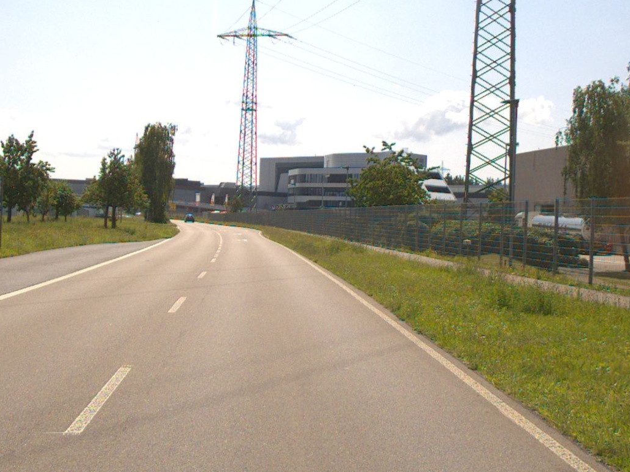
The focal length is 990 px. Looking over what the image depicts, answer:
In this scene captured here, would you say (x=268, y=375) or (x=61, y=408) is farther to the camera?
(x=268, y=375)

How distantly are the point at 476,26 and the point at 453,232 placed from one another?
29.1 m

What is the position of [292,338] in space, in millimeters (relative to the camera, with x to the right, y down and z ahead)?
(-291, 1246, 12612)

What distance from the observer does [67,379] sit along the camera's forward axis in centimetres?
912

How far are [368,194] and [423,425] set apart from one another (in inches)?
2228

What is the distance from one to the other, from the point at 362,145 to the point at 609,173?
20.0m

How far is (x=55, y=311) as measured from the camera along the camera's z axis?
608 inches

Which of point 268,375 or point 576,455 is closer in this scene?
point 576,455

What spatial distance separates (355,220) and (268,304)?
4695 centimetres

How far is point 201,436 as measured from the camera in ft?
22.9

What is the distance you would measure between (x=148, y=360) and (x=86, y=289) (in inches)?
391

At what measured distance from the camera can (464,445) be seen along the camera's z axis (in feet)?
22.5

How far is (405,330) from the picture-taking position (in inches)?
542

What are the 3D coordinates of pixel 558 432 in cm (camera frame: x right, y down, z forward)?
(174, 134, 722)

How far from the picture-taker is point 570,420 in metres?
7.64

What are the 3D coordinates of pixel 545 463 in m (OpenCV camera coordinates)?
(1.48, 1.39, 6.48)

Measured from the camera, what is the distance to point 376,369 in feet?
33.2

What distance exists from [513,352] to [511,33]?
2261 inches

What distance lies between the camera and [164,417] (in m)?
7.49

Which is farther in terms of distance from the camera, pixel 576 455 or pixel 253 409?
pixel 253 409

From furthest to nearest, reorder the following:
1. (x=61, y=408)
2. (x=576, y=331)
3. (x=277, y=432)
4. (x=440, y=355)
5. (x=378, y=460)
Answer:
(x=576, y=331)
(x=440, y=355)
(x=61, y=408)
(x=277, y=432)
(x=378, y=460)

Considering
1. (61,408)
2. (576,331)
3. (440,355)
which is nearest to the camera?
(61,408)

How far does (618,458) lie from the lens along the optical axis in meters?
6.58
